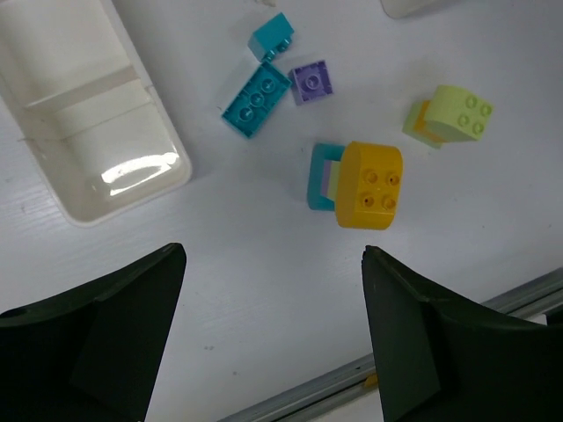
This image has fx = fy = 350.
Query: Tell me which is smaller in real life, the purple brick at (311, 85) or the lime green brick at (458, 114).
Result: the purple brick
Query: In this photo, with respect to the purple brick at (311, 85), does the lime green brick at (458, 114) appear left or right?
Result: right
